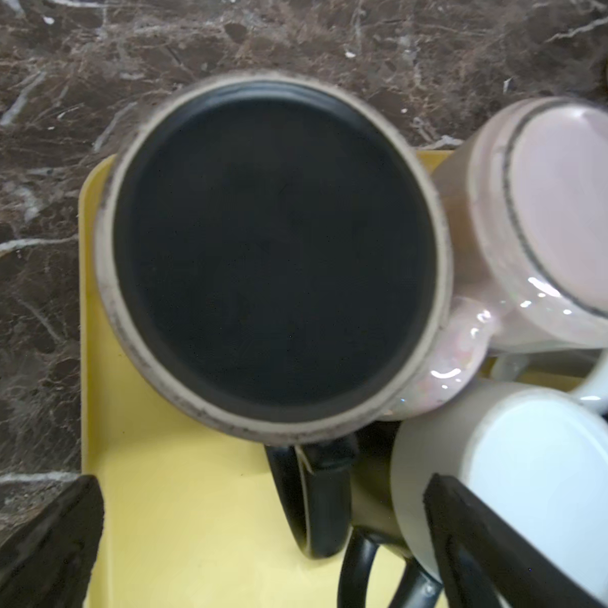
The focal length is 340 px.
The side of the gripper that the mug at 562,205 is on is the right.
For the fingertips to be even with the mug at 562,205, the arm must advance 1.9 inches.
